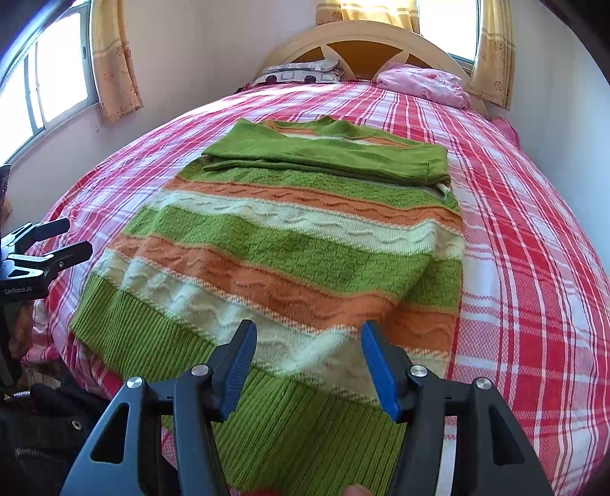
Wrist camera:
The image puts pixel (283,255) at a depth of 18.6cm.
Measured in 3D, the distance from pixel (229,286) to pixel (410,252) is 14.2cm.
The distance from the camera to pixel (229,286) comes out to 17.0cm.
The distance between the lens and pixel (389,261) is 16.9cm.
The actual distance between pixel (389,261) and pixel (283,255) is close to 8.2cm.
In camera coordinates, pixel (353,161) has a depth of 28.6cm.
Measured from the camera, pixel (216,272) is 17.5cm away.
